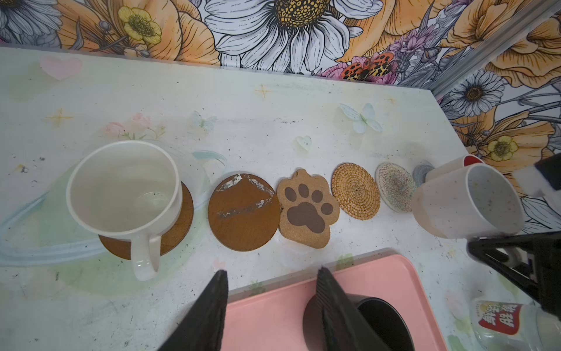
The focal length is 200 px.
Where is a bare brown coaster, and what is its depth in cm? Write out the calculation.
Pixel: (242, 213)
Opposite edges: (244, 173), (244, 251)
Span in the image = 251 - 173 = 78 px
Real span: about 11.0 cm
Depth = focal length * real span / span in the image = 200 * 11.0 / 78 = 28.2 cm
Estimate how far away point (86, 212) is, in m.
0.17
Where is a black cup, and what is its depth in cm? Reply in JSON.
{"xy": [386, 322], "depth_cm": 22.0}
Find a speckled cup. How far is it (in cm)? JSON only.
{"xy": [467, 200], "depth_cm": 24.6}
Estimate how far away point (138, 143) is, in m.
0.19
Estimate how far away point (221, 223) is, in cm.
27.8
